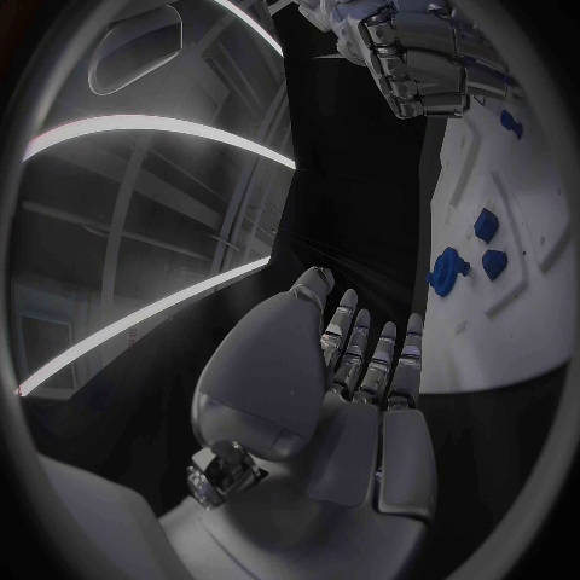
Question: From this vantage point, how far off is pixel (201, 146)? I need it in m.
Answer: 1.683 metres

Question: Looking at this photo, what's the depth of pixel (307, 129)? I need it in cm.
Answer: 107.3 centimetres

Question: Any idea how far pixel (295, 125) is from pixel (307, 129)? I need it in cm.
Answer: 10.7 centimetres

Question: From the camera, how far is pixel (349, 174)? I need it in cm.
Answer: 119.3 centimetres

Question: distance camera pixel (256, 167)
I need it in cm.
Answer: 207.6 centimetres

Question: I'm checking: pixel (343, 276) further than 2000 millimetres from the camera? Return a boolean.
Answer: false

